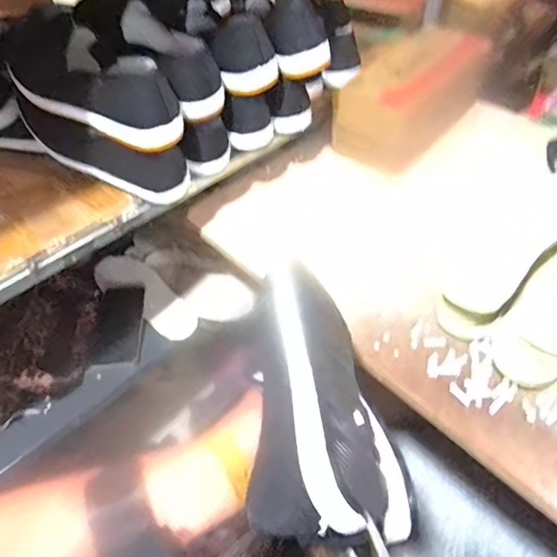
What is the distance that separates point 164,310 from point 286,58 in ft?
1.537

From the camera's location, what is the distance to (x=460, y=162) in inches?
29.20

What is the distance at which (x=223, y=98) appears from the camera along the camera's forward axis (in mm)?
583

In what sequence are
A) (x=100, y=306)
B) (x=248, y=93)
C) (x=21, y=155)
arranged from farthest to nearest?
(x=100, y=306) > (x=21, y=155) > (x=248, y=93)

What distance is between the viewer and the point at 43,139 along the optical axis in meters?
0.649

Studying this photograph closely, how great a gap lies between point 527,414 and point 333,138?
1.699 ft

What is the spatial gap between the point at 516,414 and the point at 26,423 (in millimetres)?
676

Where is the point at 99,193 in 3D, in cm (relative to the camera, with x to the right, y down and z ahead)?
(-24.0, -11.5, 61.1)

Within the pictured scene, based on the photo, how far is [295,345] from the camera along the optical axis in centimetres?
31.1

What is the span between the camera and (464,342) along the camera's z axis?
520mm

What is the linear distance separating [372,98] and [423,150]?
127 millimetres

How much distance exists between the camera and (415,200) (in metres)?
0.727

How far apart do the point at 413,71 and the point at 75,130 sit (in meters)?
0.533

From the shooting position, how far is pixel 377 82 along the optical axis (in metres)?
0.730

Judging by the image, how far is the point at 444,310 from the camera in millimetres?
553

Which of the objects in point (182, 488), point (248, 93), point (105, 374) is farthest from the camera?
point (105, 374)

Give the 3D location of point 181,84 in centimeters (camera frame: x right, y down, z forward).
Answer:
(-11.4, -22.8, 53.4)

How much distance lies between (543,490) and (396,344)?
0.192 metres

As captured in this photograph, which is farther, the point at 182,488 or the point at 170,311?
the point at 170,311

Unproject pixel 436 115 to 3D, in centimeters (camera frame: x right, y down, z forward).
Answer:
(25.6, -26.4, 74.1)

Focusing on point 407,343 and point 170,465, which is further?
point 407,343

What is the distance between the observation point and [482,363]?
50.0cm

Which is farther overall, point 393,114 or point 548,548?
point 548,548
